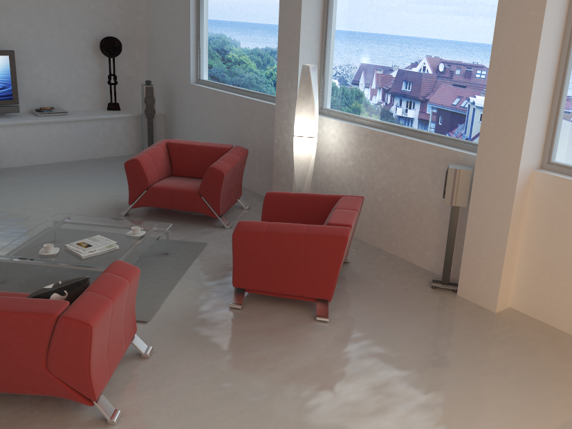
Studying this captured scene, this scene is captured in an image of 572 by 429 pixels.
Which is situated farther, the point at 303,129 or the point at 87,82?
the point at 87,82

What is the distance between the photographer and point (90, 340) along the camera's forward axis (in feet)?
10.8

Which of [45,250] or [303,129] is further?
[303,129]

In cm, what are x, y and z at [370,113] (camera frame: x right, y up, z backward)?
(87, 105, -632)

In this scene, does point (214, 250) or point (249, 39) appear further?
point (249, 39)

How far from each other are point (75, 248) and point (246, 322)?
5.24 ft

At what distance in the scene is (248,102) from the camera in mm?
7864

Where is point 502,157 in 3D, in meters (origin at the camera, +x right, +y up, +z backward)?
(1.70, 0.45, -4.77)

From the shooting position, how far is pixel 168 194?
264 inches

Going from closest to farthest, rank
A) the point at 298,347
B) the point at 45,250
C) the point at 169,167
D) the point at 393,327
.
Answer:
1. the point at 298,347
2. the point at 393,327
3. the point at 45,250
4. the point at 169,167

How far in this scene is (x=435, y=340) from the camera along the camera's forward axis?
4.59 metres

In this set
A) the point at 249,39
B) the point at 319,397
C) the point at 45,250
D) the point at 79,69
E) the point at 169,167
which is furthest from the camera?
the point at 79,69

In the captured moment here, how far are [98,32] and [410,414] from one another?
311 inches

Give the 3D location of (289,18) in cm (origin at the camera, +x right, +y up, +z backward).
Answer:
(4, 212, -661)

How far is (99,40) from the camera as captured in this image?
952 centimetres

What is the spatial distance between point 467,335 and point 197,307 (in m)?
2.13

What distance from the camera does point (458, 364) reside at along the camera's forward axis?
14.1ft

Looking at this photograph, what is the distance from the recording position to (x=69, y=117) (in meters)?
9.00

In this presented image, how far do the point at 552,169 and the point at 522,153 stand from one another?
13.1 inches

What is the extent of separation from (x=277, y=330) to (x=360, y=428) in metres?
1.23

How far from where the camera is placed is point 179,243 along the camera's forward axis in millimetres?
6206

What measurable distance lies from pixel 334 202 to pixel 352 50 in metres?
1.82

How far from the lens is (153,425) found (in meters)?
3.55
